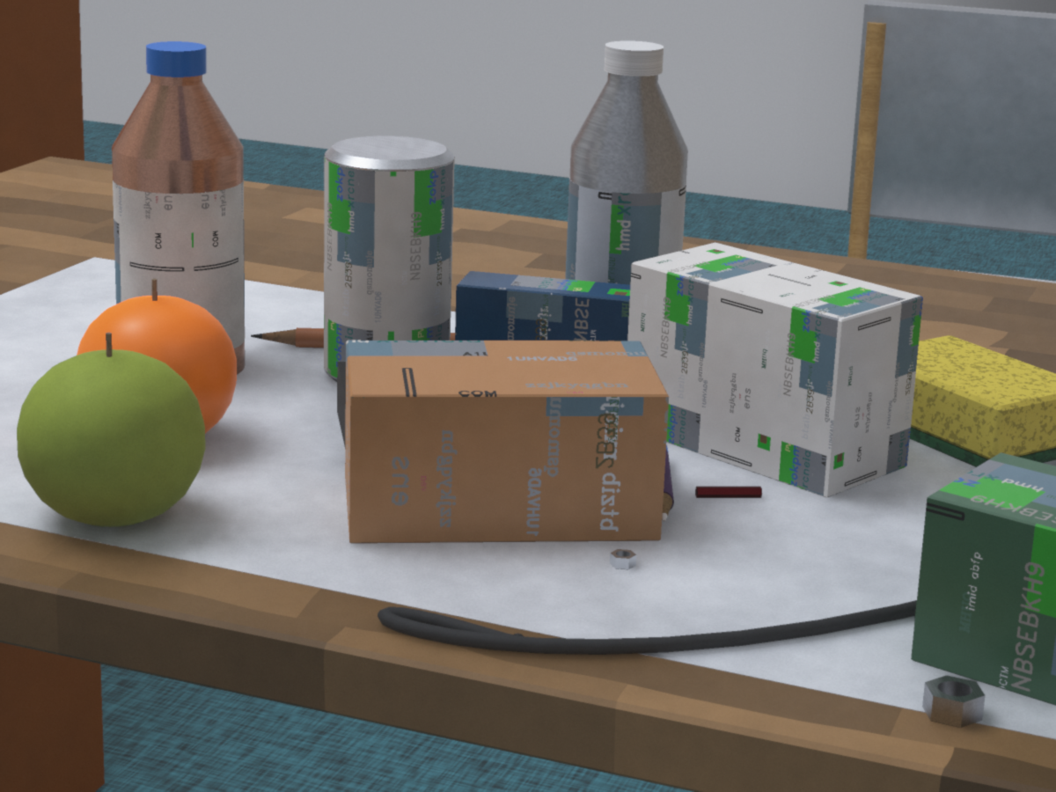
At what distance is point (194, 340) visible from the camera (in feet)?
3.248

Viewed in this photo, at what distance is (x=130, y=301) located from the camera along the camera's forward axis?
1.007 metres

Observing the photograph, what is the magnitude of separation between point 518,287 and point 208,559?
0.817 ft

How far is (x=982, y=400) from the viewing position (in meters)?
1.021

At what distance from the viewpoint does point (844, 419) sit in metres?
0.979

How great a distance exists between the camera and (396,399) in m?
0.896

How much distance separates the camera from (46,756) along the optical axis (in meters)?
2.448

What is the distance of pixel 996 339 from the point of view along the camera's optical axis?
48.71 inches

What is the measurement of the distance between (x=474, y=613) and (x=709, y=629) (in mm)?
93

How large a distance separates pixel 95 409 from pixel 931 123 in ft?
7.954

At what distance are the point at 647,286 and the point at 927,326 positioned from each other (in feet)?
0.928

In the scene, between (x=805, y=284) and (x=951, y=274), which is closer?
(x=805, y=284)

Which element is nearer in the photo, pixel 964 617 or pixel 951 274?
pixel 964 617

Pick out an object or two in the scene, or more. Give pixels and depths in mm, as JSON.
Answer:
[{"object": "nut", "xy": [953, 701], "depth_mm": 770}]

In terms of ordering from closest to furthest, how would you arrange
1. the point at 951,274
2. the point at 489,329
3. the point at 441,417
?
the point at 441,417 < the point at 489,329 < the point at 951,274

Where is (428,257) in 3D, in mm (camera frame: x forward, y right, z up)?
(1089, -51, 70)

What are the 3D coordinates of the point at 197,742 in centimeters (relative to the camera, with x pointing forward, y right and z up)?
(269.8, -41.4, -43.4)

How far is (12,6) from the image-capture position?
7.133ft
